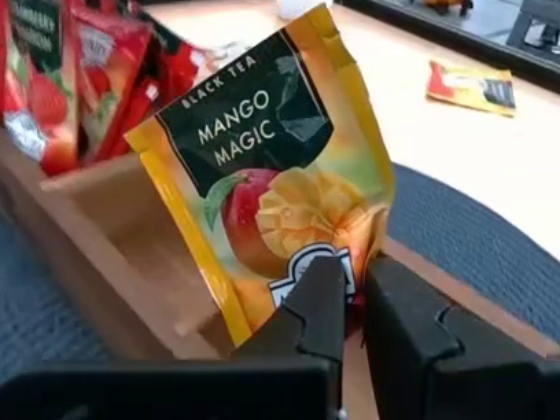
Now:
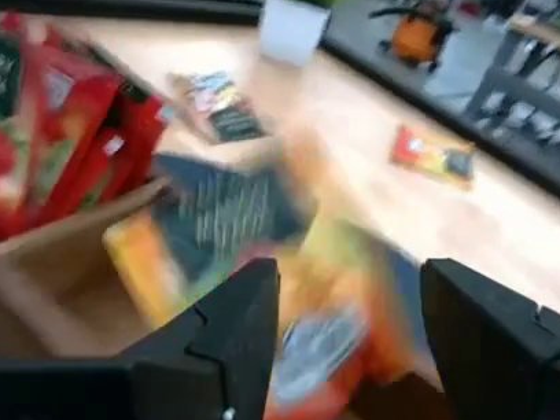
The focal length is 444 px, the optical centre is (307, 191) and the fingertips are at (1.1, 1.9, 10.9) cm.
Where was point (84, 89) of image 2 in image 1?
[121, 45]
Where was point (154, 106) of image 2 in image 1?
[185, 54]
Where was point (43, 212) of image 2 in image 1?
[96, 156]
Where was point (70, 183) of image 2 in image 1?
[118, 129]
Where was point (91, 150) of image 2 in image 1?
[132, 98]
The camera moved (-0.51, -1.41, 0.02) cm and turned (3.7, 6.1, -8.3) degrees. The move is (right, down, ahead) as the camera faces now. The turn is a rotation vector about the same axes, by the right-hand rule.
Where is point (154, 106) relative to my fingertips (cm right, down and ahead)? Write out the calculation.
In image 1: (185, 54)
Lens distortion: small
Corrected for the turn = (185, 54) rotated by (-3.7, -6.1, 8.3) degrees = (155, 61)
Disparity in y = 61 - 106 = -45 px
Pixels from centre = 61 - 191 = -130 px
Depth = (focal length * move down - pixels from centre * move ahead) / disparity = (444 * (-1.41) - (-130) * 0.02) / (-45) = (-626.04 - (-2.6)) / (-45) = -623.44 / (-45) = 13.9 cm
Right of the camera = (x - centre x) * depth / focal length = (154 - 307) * 13.9 / 444 = -4.8 cm
Down from the camera = (y - centre y) * depth / focal length = (106 - 191) * 13.9 / 444 = -2.7 cm
From the fingertips = (right, down, depth) - fingertips = (-4.8, -2.7, 13.9) - (1.1, 1.9, 10.9) = (-5.9, -4.6, 3.0) cm
Between the fingers? no
